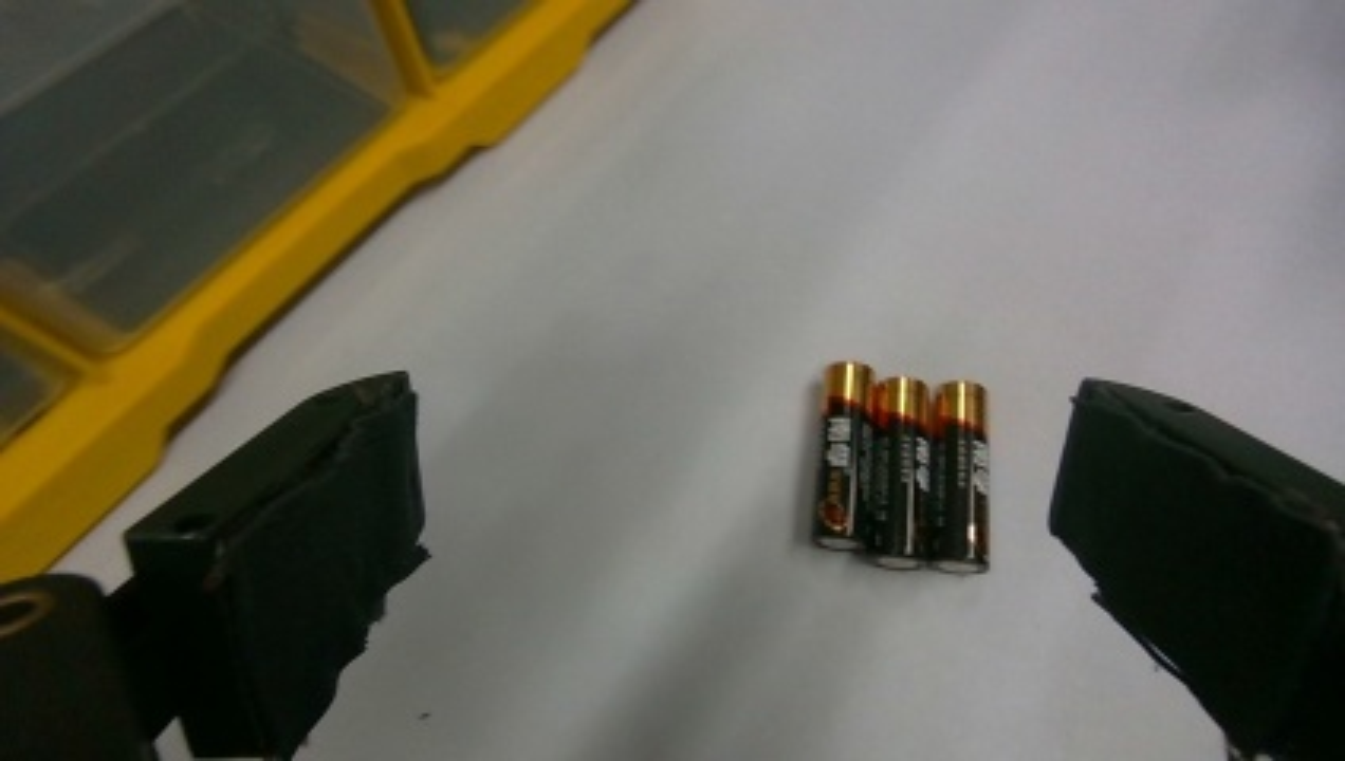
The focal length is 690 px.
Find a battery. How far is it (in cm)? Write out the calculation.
Position in the image: (848, 378)
Edges: (838, 546), (852, 363)
Apparent size = √((852 − 838)² + (546 − 363)²) = 184 px
Physical size ≈ 5.0 cm
Distance = focal length × physical size / apparent size = 690 × 5.0 / 184 = 18.8 cm
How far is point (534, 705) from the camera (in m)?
0.163
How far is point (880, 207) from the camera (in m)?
0.226
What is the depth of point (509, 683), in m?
0.165
